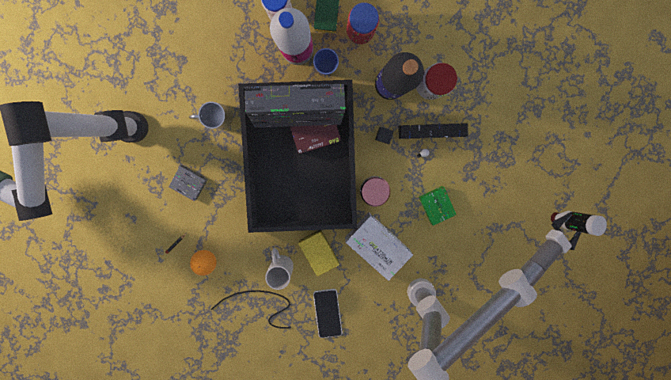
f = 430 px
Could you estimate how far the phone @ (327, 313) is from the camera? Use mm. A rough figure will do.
roughly 1278 millimetres

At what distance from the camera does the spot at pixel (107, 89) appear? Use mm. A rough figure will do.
roughly 1194 millimetres

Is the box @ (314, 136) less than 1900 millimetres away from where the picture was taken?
yes

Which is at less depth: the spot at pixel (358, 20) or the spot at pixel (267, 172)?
the spot at pixel (358, 20)

